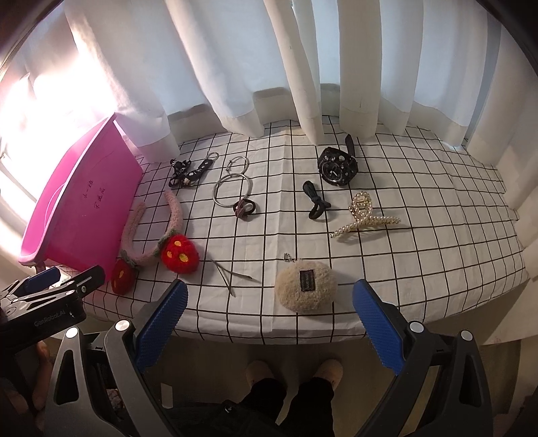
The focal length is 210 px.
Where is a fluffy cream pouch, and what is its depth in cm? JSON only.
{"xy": [305, 290], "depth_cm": 22.5}
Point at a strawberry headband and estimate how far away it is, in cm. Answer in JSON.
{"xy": [180, 255], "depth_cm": 28.3}
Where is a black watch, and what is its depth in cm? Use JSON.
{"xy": [337, 166], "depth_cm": 29.8}
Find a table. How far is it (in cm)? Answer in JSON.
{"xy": [437, 269], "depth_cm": 23.4}
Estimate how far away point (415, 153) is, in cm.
33.9
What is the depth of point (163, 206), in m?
0.38
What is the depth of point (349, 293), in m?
0.25
